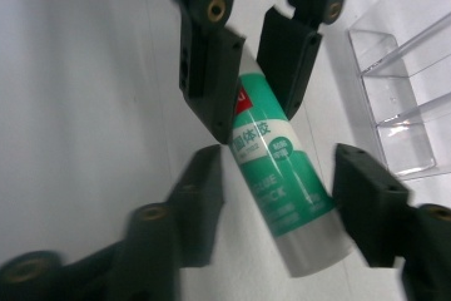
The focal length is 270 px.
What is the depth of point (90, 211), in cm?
11.9
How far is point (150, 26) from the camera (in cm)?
15.1
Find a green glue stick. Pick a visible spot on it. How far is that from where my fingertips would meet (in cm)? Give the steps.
Where the fingertips would meet: pixel (275, 166), depth: about 11.2 cm
Green glue stick: pixel (293, 201), depth: about 8.9 cm
Forward = object depth - fingertip depth = 8.9 - 11.2 = -2.3 cm
Right of the fingertips: about 0.4 cm
Down from the fingertips: about 1.0 cm
Straight-line distance = sqrt(forward^2 + right^2 + down^2) = sqrt((-2.3)^2 + 0.4^2 + 1.0^2) = 2.5 cm
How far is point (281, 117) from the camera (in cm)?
9.9
